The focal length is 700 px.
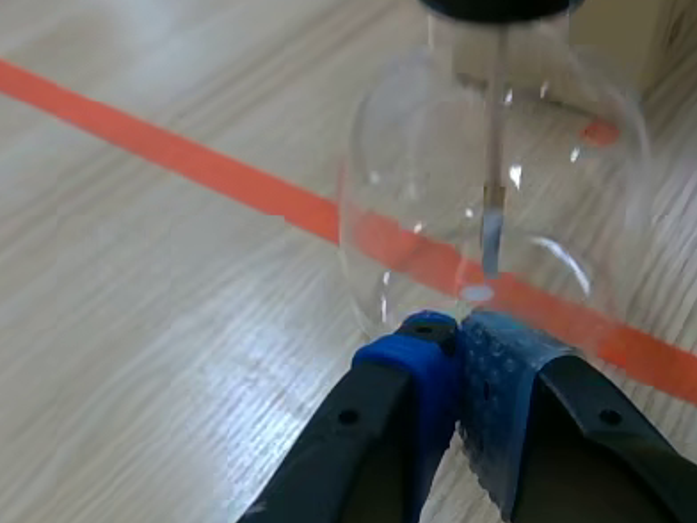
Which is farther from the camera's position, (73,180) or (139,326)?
(73,180)

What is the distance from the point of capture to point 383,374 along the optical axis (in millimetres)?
110

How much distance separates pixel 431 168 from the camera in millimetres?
183

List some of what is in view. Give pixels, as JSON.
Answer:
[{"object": "flask", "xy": [495, 194]}]

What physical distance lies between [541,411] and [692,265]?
0.562ft

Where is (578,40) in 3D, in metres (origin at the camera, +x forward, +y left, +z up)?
(0.300, -0.099, 0.095)

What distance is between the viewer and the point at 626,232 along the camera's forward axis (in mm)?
260

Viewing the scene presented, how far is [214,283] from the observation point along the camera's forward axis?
26.1 centimetres

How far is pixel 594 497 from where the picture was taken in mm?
88

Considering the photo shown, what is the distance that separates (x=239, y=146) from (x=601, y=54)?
0.533 feet

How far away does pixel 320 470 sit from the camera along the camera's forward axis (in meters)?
0.09

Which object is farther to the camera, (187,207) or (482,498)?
(187,207)

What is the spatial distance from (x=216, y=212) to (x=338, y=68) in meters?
0.11

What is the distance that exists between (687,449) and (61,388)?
19.8 centimetres

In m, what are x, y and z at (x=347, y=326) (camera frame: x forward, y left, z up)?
(0.241, 0.000, -0.023)

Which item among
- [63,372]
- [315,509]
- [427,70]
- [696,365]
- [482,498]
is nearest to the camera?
[315,509]

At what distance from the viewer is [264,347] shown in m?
0.24

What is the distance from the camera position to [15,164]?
0.33m
